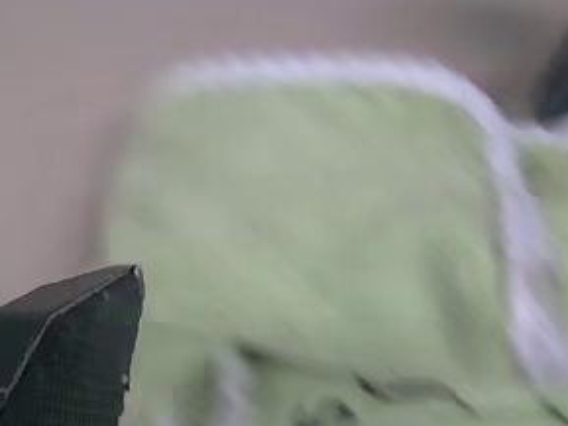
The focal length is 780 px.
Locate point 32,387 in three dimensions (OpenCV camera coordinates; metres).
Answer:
(-0.023, 0.016, 0.071)

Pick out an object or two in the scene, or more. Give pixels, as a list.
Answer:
- towel (370, 275)

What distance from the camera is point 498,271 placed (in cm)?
22.6

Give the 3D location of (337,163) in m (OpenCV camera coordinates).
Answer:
(0.017, -0.016, 0.252)

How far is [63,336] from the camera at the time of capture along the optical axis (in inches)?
3.12

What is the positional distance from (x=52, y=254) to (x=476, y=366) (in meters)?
0.143

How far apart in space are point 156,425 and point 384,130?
119 mm

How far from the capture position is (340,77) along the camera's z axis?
275 millimetres

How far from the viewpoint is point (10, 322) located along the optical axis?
7.7 centimetres

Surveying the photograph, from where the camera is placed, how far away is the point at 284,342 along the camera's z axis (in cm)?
22.5

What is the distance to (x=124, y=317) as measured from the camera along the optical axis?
98mm

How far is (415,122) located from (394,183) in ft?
0.088

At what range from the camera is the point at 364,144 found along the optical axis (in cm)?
25.6

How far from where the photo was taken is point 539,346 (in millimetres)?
218

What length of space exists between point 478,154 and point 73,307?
18.9cm
